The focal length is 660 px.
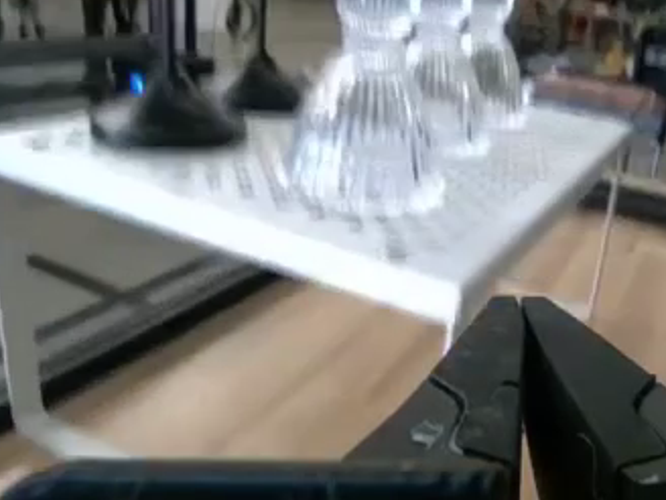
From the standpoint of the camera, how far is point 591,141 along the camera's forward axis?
15.28 inches

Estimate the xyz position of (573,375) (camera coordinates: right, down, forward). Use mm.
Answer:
(28, 15, 73)

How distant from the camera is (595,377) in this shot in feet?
0.23

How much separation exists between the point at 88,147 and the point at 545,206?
19.8 cm

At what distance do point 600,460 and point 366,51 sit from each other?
218 mm

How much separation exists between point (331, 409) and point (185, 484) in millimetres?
366

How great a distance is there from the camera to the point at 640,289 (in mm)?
555

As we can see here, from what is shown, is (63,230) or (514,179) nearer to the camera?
(514,179)

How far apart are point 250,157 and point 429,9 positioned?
12.0cm

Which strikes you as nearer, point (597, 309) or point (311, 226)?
point (311, 226)

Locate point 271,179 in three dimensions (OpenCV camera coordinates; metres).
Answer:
(-0.024, -0.029, 0.281)

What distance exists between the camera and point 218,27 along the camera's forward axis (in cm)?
448.5

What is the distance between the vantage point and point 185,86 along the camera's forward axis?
319 mm

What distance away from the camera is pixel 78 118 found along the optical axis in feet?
1.11

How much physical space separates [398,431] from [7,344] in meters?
0.34

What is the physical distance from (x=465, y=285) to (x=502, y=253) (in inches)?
1.42

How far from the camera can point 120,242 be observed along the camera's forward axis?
2668 mm

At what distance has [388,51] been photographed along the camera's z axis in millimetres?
256

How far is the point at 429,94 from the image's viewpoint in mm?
339

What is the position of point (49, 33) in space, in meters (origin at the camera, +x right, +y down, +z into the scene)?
(-1.459, -1.143, 3.740)

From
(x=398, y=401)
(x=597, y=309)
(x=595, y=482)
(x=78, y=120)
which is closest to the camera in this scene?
(x=595, y=482)

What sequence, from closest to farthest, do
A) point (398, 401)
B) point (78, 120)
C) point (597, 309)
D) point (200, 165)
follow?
point (200, 165), point (78, 120), point (398, 401), point (597, 309)

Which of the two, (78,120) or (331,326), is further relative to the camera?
(331,326)
